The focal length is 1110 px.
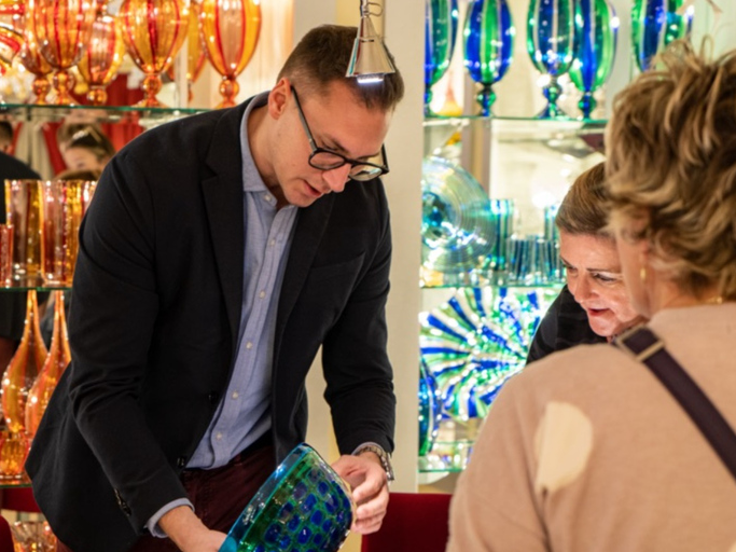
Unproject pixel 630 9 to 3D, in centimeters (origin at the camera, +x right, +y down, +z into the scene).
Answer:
(76, -77, 318)

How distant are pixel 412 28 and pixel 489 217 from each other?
23.5 inches

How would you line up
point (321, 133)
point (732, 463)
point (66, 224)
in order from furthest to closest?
point (66, 224)
point (321, 133)
point (732, 463)

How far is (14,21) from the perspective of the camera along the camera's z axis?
2575 millimetres

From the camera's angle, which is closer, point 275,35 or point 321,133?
point 321,133

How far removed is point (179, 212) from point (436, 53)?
1.16 metres

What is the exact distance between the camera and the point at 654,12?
115 inches

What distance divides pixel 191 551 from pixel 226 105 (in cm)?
134

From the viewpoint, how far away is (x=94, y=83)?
2.70 metres

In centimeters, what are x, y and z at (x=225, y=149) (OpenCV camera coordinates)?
(-24, -22, 190)

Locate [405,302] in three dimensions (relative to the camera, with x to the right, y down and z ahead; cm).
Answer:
(9, 6, 266)

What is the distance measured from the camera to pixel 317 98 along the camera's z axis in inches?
70.3

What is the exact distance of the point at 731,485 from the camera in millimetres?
894

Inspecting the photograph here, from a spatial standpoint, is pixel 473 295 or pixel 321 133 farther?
pixel 473 295

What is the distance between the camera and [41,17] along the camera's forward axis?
101 inches

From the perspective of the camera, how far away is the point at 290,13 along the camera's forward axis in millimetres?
2618

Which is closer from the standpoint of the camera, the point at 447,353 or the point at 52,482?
the point at 52,482

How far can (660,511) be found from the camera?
0.90 m

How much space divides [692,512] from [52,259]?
79.0 inches

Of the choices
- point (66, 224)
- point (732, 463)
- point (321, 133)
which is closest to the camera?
point (732, 463)

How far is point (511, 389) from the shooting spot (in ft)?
3.24

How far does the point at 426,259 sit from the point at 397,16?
2.09 ft

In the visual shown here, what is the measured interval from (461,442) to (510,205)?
647 millimetres
